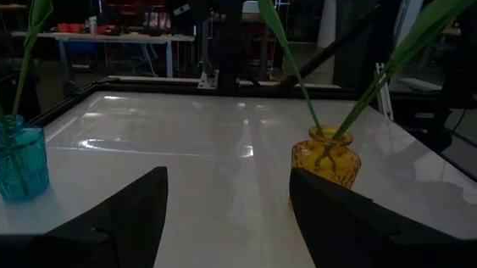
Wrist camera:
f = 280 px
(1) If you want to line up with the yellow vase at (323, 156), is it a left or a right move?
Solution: right
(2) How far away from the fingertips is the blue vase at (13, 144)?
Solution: 309 millimeters
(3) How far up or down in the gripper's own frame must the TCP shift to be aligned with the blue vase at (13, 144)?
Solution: 62 millimeters down
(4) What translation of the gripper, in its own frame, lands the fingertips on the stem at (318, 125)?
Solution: 114 millimeters to the right, 41 millimeters down, 199 millimeters forward
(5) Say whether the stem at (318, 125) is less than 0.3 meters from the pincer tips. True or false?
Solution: true
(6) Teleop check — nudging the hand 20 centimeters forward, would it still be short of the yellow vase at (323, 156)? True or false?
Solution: false
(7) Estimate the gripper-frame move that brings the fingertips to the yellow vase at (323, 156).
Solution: 110 millimeters to the right, 64 millimeters down, 166 millimeters forward
